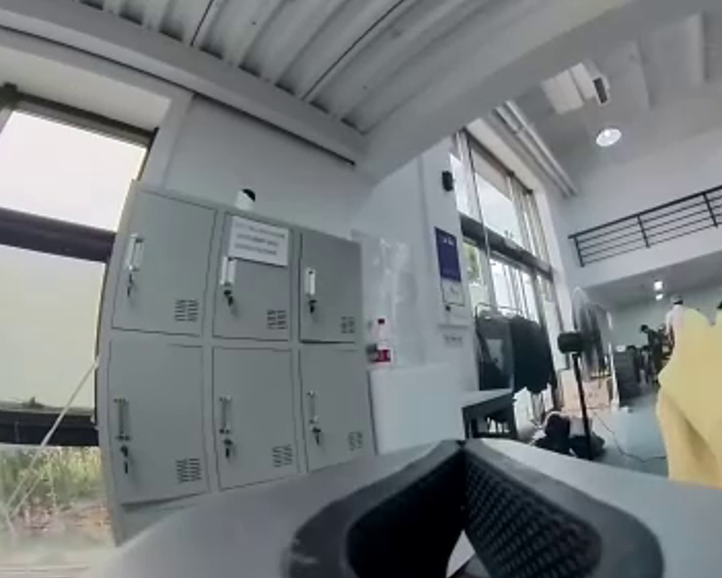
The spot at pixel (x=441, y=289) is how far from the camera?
Approx. 2.46 m
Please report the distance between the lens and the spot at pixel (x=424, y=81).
Approx. 1.72 m
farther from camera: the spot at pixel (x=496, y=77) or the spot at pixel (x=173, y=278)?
The spot at pixel (x=496, y=77)
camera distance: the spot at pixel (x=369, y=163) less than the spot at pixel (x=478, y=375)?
Yes
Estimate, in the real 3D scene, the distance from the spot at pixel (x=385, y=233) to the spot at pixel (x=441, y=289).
Approx. 0.66 m
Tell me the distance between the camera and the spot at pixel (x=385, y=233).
Approx. 2.24 m
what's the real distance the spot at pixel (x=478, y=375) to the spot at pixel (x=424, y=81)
Approx. 2.31 m
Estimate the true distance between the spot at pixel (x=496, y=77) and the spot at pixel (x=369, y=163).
Approx. 1.04 m
